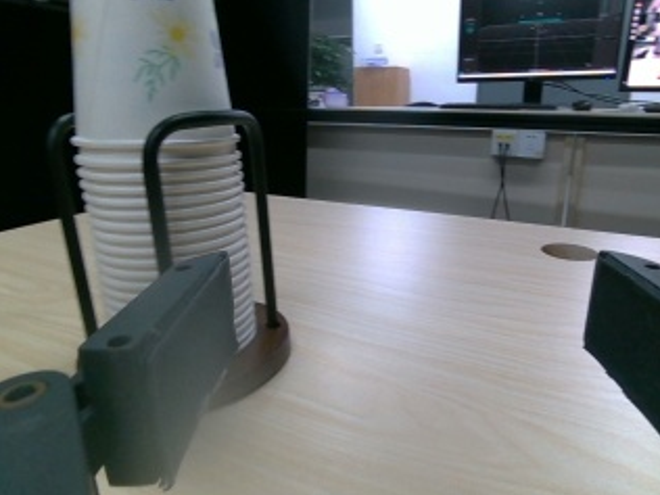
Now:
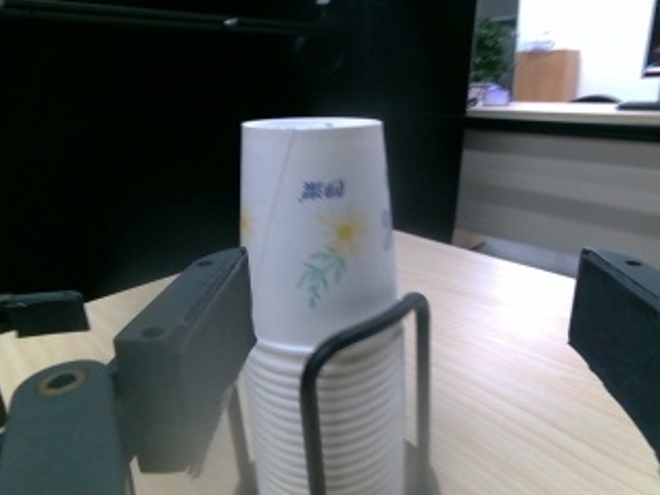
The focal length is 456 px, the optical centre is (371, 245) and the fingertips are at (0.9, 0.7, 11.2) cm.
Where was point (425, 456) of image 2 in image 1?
[273, 306]
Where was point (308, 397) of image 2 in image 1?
[150, 170]
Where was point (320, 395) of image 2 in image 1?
[162, 177]
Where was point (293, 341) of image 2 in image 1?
[131, 135]
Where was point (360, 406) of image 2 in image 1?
[203, 204]
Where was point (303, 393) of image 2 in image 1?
[146, 169]
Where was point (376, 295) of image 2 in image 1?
[210, 102]
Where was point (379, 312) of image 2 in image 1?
[213, 109]
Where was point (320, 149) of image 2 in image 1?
out of view
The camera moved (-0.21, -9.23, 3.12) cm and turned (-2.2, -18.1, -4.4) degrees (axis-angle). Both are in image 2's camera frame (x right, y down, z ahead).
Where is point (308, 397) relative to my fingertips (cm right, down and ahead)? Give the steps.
In image 1: (150, 170)
Lens distortion: small
Corrected for the turn = (150, 170) rotated by (2.2, 18.1, 4.4) degrees = (314, 149)
Parallax in y = 149 - 397 = -248 px
Pixels from centre = 149 - 245 = -96 px
Depth = (focal length * move down - pixels from centre * move ahead) / parallax = (456 * (-9.23) - (-96) * 3.12) / (-248) = (-4208.88 - (-299.52)) / (-248) = -3909.36 / (-248) = 15.8 cm
Right of the camera = (x - centre x) * depth / focal length = (308 - 371) * 15.8 / 456 = -2.2 cm
Down from the camera = (y - centre y) * depth / focal length = (397 - 245) * 15.8 / 456 = 5.3 cm
From the fingertips = (right, down, depth) - fingertips = (-2.2, 5.3, 15.8) - (0.9, 0.7, 11.2) = (-3.1, 4.6, 4.6) cm
Between the fingers? no
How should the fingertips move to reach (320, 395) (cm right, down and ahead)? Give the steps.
In image 1: (162, 177)
Lens distortion: small
Corrected for the turn = (162, 177) rotated by (2.2, 18.1, 4.4) degrees = (324, 156)
Parallax in y = 156 - 395 = -239 px
Pixels from centre = 156 - 245 = -89 px
Depth = (focal length * move down - pixels from centre * move ahead) / parallax = (456 * (-9.23) - (-89) * 3.12) / (-239) = (-4208.88 - (-277.68)) / (-239) = -3931.2 / (-239) = 16.4 cm
Right of the camera = (x - centre x) * depth / focal length = (320 - 371) * 16.4 / 456 = -1.8 cm
Down from the camera = (y - centre y) * depth / focal length = (395 - 245) * 16.4 / 456 = 5.4 cm
From the fingertips = (right, down, depth) - fingertips = (-1.8, 5.4, 16.4) - (0.9, 0.7, 11.2) = (-2.7, 4.7, 5.2) cm
Between the fingers? no
